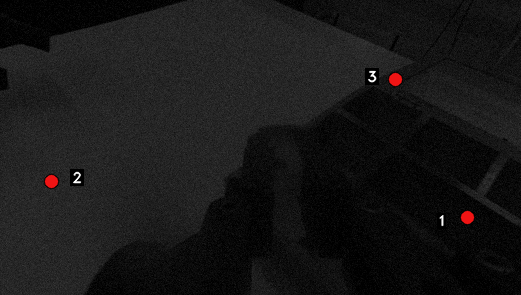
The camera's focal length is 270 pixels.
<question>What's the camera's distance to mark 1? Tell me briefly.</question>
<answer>7.7 in.</answer>
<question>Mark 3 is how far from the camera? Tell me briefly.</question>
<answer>Roughly 11.5 in.</answer>
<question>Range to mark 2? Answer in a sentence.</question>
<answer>Its depth is about 10.1 in.</answer>
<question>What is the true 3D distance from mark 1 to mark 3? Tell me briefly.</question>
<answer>approx 6.3 in</answer>
